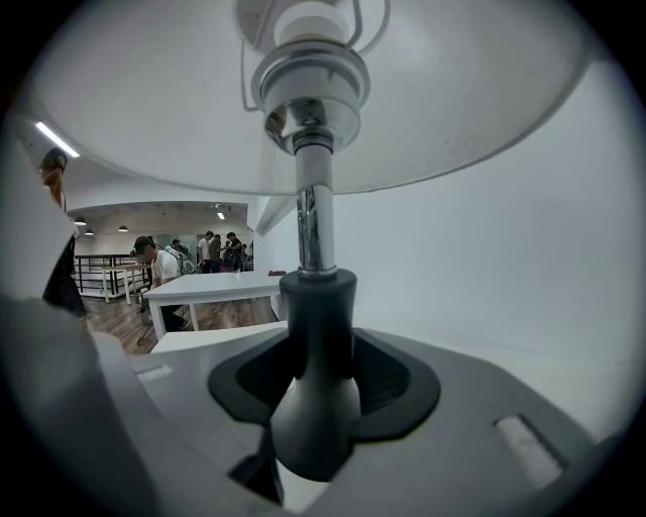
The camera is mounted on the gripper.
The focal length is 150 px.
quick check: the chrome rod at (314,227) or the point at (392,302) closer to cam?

The chrome rod at (314,227) is nearer the lens.

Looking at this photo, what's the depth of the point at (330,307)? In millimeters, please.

72 mm from the camera.

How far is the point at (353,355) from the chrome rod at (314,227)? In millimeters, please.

It's about 87 mm.

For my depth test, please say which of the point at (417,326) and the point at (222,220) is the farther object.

My answer is the point at (222,220).

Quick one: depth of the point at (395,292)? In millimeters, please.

It's 392 mm away.

